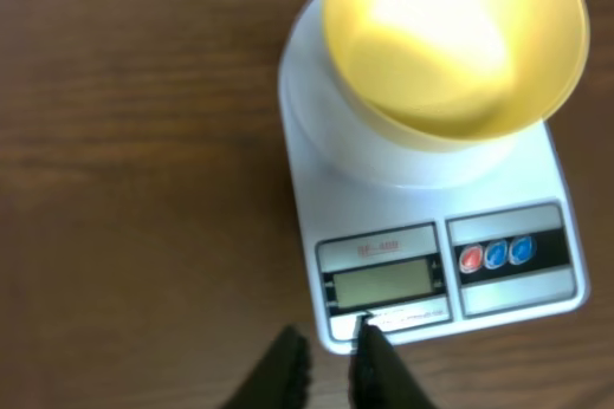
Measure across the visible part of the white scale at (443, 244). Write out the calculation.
Real span ≈ 15.2 cm
Edges: (293, 184), (550, 137)
Span in pixels = √((550 − 293)² + (184 − 137)²) = 261 px
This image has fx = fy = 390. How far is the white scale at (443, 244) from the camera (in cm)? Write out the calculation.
Distance from the camera = focal length × real span / span in pixels = 390 × 15.2 / 261 = 22.7 cm
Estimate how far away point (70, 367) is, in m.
0.214
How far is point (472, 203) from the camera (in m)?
0.215
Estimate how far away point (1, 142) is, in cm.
24.0
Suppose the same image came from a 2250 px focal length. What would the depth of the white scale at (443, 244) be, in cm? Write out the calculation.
Distance from the camera = focal length × real span / span in pixels = 2250 × 15.2 / 261 = 131.0 cm
